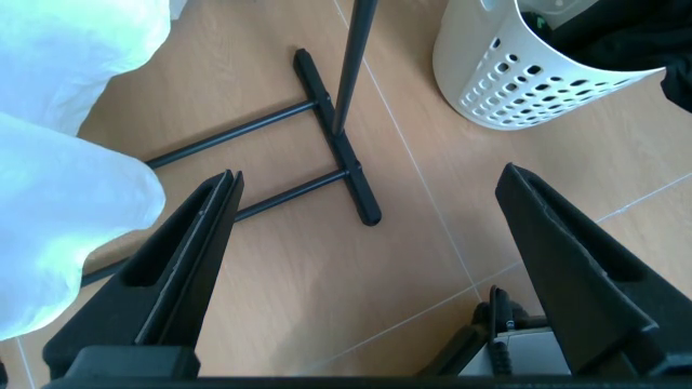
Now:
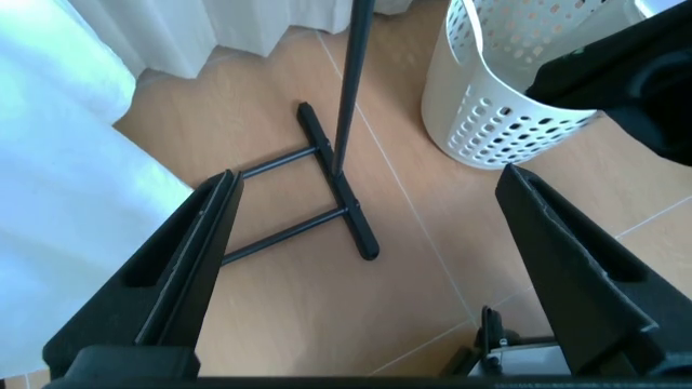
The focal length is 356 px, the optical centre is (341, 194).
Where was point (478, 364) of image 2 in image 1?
[484, 348]
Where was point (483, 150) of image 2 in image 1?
[500, 111]
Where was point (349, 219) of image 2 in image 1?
[350, 183]
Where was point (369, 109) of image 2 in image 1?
[374, 59]
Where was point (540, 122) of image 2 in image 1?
[572, 84]
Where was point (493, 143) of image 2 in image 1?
[513, 103]
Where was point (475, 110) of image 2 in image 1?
[498, 67]
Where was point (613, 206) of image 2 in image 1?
[631, 172]
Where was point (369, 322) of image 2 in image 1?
[368, 289]
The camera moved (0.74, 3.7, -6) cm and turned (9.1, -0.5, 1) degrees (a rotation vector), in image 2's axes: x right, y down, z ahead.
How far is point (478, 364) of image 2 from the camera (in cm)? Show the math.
Match in image 1: (484, 348)
Lens distortion: small
With the camera's turn undone = (484, 348) rotated by (-9.1, 0.5, -1) degrees = (504, 419)
Disparity in y = 419 − 364 = 55 px
Pixels from centre = 419 − 194 = 225 px
Depth = (focal length × move down − pixels from centre × move ahead) / disparity = (356 × 3.7 − 225 × (-6)) / 55 = (1317.2 − (-1350)) / 55 = 2667.2 / 55 = 48.5 cm
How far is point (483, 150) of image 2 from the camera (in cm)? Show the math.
Match in image 1: (500, 111)
Lens distortion: small
With the camera's turn undone = (500, 111) rotated by (-9.1, 0.5, -1) degrees = (499, 166)
Disparity in x = 499 − 483 = 16 px
Pixels from centre = 499 − 341 = 158 px
Depth = (focal length × move right − pixels from centre × move ahead) / disparity = (356 × 0.74 − 158 × (-6)) / 16 = (263.44 − (-948)) / 16 = 1211.44 / 16 = 75.7 cm
